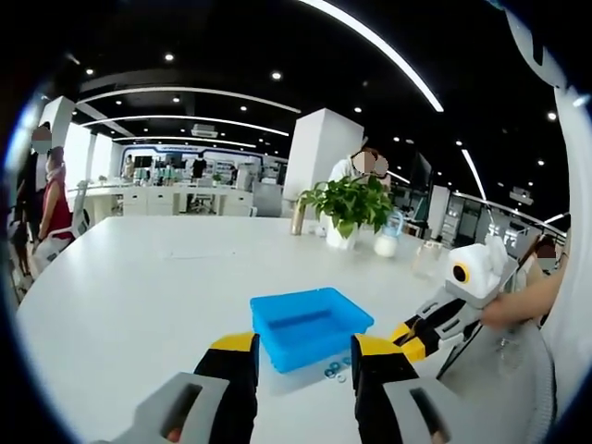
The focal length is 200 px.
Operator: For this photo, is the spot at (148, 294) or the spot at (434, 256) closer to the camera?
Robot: the spot at (148, 294)
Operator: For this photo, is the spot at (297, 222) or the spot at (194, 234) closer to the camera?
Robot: the spot at (194, 234)
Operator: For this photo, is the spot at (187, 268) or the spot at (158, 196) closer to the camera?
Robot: the spot at (187, 268)
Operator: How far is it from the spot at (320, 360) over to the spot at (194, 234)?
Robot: 66.3 cm
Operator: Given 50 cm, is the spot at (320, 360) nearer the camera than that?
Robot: yes
